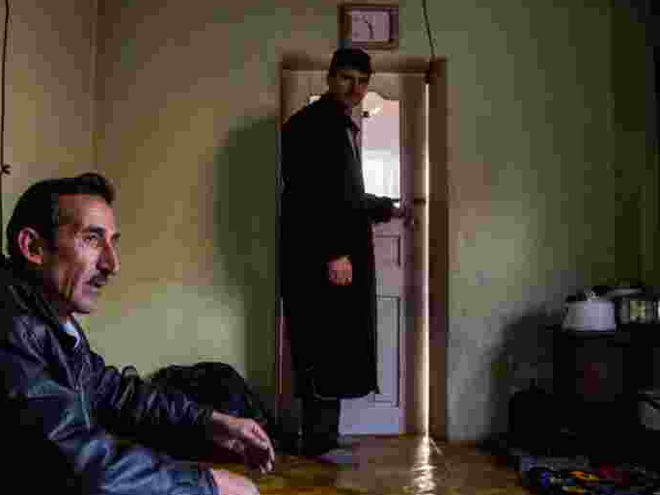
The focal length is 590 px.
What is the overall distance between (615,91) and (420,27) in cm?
118

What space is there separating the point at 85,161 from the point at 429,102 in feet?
6.42

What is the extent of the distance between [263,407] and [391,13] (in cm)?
229

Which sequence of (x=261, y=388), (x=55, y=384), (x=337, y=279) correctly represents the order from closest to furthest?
(x=55, y=384), (x=337, y=279), (x=261, y=388)

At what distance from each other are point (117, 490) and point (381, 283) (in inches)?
101

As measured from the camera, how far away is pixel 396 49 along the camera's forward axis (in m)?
3.35

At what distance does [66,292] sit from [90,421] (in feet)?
0.98

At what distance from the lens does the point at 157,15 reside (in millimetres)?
3219

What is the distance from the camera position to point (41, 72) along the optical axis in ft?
7.93

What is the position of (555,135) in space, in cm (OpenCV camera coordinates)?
(127, -63, 344)

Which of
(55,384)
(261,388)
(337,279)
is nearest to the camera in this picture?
(55,384)

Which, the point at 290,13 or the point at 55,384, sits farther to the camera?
the point at 290,13

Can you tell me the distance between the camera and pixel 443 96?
335 cm

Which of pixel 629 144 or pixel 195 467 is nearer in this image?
pixel 195 467

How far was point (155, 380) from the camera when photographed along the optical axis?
118 inches

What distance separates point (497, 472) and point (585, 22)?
2.55 m

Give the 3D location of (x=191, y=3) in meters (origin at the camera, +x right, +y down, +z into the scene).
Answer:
(-0.77, -1.35, 3.24)

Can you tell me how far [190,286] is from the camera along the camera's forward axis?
3.17 metres

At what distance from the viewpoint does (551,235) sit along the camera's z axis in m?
3.41

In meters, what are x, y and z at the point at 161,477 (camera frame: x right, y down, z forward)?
(-0.29, 0.39, 0.97)

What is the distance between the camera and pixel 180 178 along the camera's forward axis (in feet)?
10.5

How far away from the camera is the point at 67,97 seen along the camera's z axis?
8.94 feet
